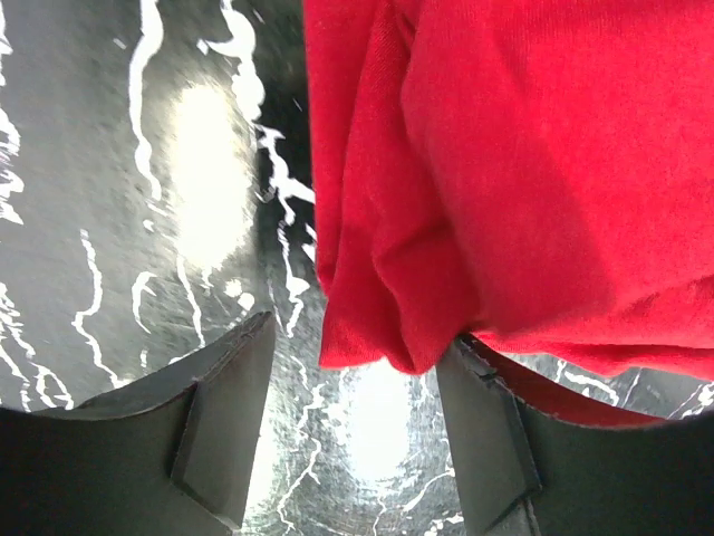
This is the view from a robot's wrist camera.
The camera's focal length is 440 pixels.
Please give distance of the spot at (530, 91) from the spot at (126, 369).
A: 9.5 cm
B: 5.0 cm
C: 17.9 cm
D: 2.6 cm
C: 17.9 cm
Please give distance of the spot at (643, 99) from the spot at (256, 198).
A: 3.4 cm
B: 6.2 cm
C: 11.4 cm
C: 11.4 cm
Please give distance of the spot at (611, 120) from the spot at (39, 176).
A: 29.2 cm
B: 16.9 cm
B: 16.9 cm
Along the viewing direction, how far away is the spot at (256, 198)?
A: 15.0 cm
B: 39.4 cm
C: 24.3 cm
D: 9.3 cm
A: 15.0 cm
